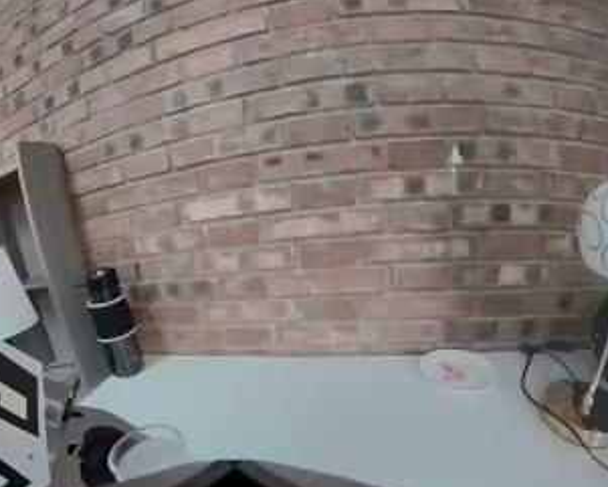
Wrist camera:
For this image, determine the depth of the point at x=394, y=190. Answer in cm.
Estimated at 57.8cm.
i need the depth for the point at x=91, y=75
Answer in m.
0.574m.
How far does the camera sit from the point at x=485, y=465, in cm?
Approximately 32.6cm.
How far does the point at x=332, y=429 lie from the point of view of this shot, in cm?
Estimated at 42.3cm.
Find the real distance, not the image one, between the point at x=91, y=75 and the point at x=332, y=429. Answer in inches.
Approximately 34.2in.
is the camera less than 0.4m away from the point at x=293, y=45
No.
